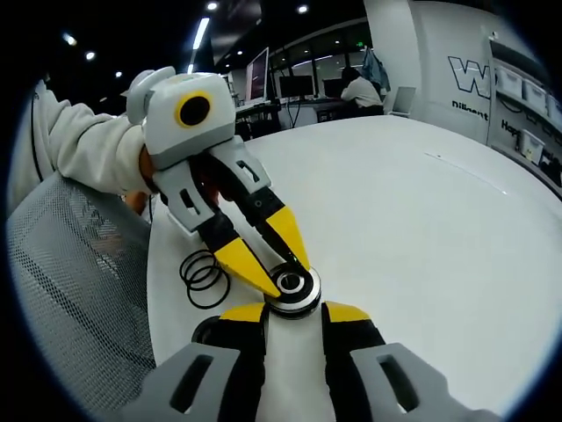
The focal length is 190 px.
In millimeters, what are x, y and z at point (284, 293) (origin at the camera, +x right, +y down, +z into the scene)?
(-2, 52, 119)

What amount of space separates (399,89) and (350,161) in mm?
2322

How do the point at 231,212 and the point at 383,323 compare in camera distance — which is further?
the point at 231,212

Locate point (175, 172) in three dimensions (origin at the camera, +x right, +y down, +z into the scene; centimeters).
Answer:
(-8.9, -3.4, 12.4)

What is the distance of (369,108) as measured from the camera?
1638mm

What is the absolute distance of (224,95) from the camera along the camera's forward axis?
10.8 centimetres

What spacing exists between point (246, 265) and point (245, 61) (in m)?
5.718

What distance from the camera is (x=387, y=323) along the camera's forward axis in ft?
0.339

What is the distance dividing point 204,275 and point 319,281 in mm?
111

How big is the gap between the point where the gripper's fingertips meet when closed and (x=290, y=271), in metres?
0.023

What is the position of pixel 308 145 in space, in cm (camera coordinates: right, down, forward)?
(5.1, -17.6, 43.7)

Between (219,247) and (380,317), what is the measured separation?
0.122 meters

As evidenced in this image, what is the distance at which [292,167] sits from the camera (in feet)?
1.099

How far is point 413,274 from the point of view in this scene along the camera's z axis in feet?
0.422

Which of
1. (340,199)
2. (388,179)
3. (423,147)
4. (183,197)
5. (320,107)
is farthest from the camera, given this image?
(320,107)

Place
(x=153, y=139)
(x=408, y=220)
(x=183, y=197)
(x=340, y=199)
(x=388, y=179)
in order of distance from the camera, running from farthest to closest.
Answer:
(x=388, y=179)
(x=340, y=199)
(x=408, y=220)
(x=183, y=197)
(x=153, y=139)

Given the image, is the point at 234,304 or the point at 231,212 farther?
the point at 231,212

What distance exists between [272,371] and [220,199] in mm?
247

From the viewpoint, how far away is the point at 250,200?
0.134 metres

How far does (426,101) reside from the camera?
4.476 ft

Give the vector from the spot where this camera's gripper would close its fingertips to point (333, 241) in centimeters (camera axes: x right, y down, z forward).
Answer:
(4.0, -3.8, 5.2)

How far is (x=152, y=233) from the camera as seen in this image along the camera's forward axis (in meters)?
0.233

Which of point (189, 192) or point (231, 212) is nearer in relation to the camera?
point (189, 192)

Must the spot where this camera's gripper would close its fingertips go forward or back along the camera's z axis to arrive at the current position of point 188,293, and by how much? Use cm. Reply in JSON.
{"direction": "forward", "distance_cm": 2.0}

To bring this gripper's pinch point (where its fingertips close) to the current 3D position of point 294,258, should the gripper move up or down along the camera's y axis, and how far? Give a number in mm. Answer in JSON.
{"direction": "up", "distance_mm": 33}

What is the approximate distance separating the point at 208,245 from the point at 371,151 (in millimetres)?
377

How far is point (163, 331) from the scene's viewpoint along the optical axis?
0.113 m
